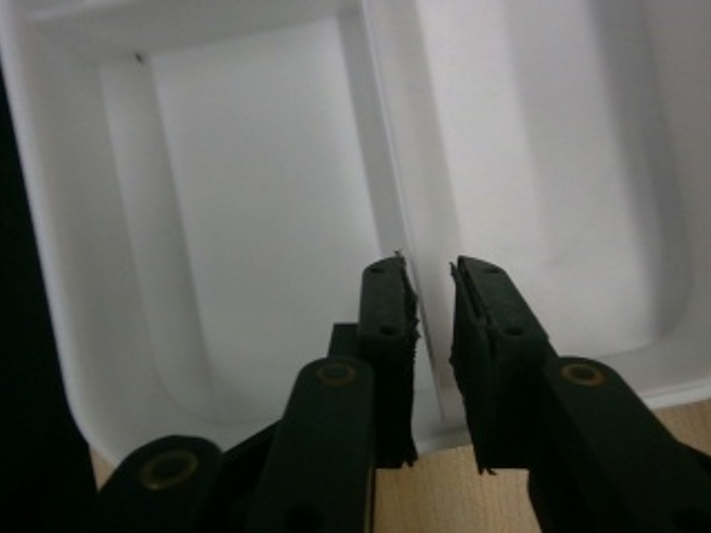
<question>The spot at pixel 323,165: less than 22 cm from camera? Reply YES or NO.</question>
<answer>YES.</answer>
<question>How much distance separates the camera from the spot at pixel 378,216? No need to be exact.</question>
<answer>About 11 cm.</answer>
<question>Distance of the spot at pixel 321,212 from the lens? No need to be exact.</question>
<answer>About 11 cm.</answer>
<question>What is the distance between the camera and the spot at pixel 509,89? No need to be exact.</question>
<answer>About 11 cm.</answer>
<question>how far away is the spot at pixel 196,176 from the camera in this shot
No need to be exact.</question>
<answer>About 12 cm.</answer>
